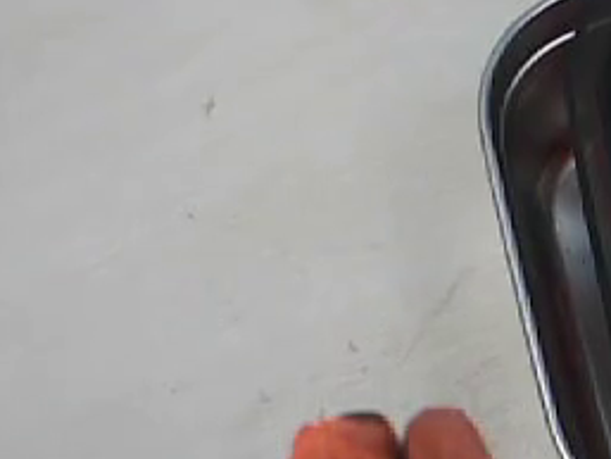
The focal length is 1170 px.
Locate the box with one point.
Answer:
(545,210)

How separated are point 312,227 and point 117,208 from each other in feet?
0.20

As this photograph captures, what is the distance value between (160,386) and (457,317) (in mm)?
86

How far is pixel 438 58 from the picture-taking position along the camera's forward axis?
365 mm

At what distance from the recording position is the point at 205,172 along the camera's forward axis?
0.36m

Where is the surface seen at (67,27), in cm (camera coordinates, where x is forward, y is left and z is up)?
(40.0, 8.0, 6.8)

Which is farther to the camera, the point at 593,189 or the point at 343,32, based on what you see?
the point at 343,32

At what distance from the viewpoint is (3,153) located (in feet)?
1.25

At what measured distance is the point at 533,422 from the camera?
0.31 m

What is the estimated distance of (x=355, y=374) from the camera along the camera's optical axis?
1.065 ft

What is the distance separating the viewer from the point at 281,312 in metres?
0.34

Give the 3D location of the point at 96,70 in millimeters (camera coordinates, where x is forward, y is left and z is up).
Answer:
(389, 68, 52)

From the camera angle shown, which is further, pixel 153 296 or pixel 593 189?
pixel 153 296

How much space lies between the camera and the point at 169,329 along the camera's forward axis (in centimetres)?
34.2

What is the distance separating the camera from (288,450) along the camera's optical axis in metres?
0.32

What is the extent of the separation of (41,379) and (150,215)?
57 millimetres

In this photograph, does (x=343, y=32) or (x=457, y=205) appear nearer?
(x=457, y=205)

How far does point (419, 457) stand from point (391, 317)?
0.743ft
